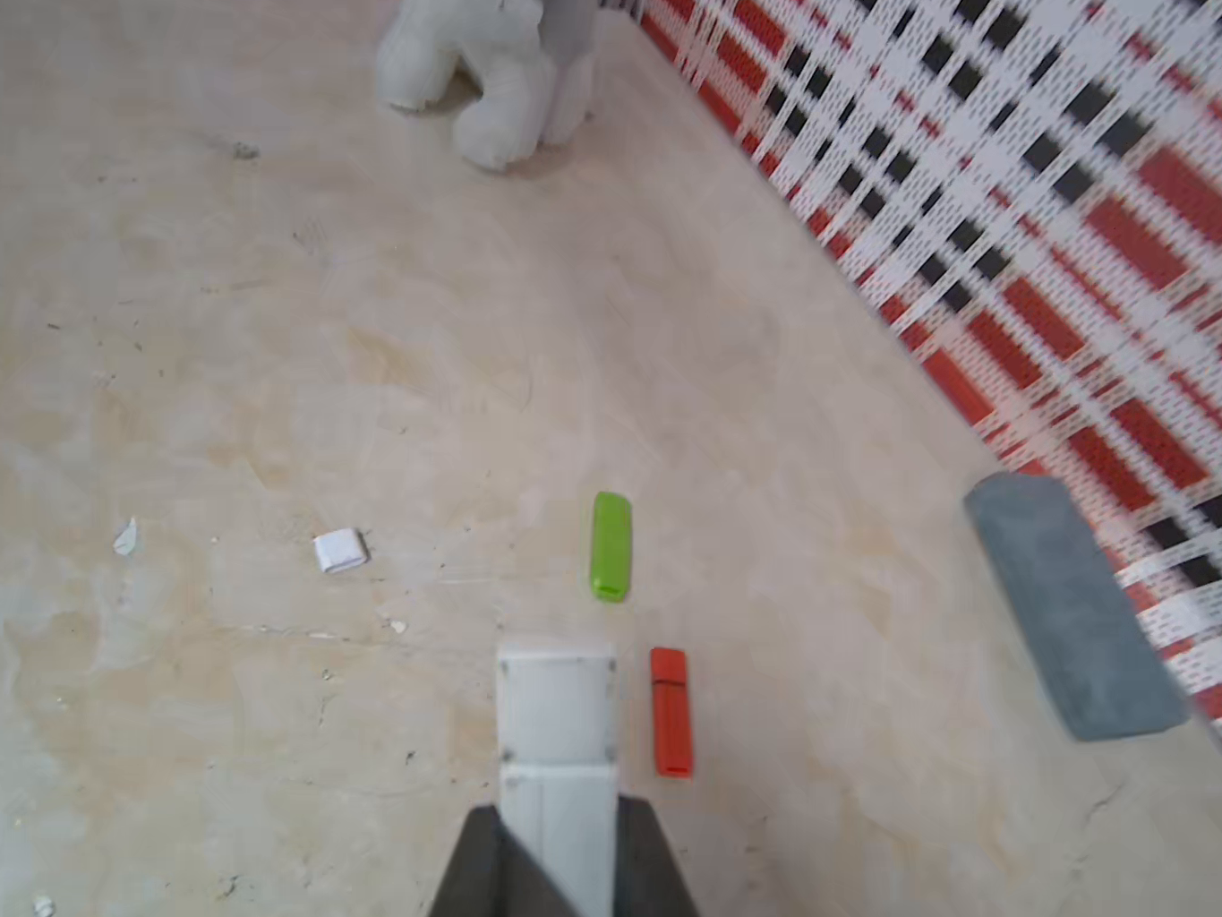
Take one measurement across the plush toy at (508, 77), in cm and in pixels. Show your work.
Physical size ~ 15.9 cm
Edges: (376, 77), (593, 77)
Apparent size = 593 - 376 = 217 px
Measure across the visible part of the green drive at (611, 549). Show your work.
Physical size ~ 5.9 cm
Edges: (609, 603), (614, 493)
Apparent size = sqrt((614 - 609)**2 + (603 - 493)**2) = 110 px
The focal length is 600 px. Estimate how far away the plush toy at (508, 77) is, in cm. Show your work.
Distance from the camera = focal length * physical size / apparent size = 600 * 15.9 / 217 = 44.0 cm
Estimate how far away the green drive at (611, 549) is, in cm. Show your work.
Distance from the camera = focal length * physical size / apparent size = 600 * 5.9 / 110 = 32.2 cm
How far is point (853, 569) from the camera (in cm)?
37.6
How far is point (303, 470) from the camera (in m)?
0.30
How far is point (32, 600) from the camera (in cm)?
23.7
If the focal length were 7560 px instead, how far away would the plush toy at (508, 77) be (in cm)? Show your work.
Distance from the camera = focal length * physical size / apparent size = 7560 * 15.9 / 217 = 553.9 cm
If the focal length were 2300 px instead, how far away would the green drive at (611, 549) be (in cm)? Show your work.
Distance from the camera = focal length * physical size / apparent size = 2300 * 5.9 / 110 = 123.4 cm
